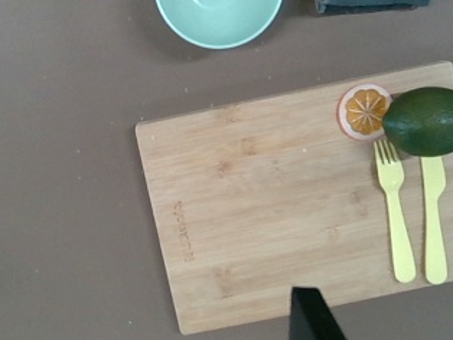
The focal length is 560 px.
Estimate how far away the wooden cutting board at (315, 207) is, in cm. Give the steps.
Actual size ~ 23.6 cm
Edges: (293, 93), (335, 304)
Size in the image = sqrt((335 - 293)**2 + (304 - 93)**2) = 215 px
Depth = focal length * actual size / size in the image = 560 * 23.6 / 215 = 61.5 cm
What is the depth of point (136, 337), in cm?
61.6
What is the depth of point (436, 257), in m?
0.585
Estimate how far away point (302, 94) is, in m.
0.566
